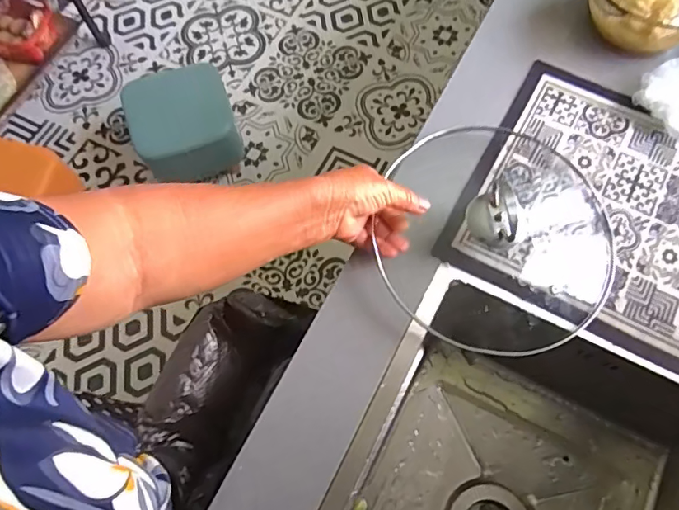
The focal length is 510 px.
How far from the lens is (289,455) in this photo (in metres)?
0.492

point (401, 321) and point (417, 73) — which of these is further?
point (417, 73)

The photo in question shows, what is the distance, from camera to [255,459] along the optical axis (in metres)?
0.492

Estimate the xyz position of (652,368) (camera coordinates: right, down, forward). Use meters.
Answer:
(0.316, 0.115, 0.505)

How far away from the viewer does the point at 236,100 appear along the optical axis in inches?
66.01

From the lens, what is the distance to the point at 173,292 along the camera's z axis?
0.405 metres

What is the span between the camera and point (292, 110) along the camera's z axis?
1653 millimetres

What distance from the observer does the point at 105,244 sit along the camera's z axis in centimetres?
35.8

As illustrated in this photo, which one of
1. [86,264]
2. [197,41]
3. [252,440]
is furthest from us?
[197,41]

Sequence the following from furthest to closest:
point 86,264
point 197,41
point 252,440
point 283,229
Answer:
point 197,41, point 252,440, point 283,229, point 86,264

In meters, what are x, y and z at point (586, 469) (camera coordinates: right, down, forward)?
(0.320, 0.278, 0.649)

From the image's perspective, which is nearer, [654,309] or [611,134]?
[654,309]

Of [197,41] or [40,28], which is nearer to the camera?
[40,28]

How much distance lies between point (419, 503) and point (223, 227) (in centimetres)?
45.2

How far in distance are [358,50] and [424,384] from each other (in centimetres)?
134.2

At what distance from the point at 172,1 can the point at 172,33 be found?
14.5cm

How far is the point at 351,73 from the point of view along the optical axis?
67.09 inches

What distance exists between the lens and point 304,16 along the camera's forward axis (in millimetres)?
1799

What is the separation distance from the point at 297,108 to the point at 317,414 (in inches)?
51.59

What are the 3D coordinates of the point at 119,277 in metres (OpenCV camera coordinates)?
(-0.153, 0.016, 0.362)

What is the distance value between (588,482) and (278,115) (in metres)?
1.351

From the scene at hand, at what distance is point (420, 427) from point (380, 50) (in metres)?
1.376

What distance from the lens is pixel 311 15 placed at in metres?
1.796
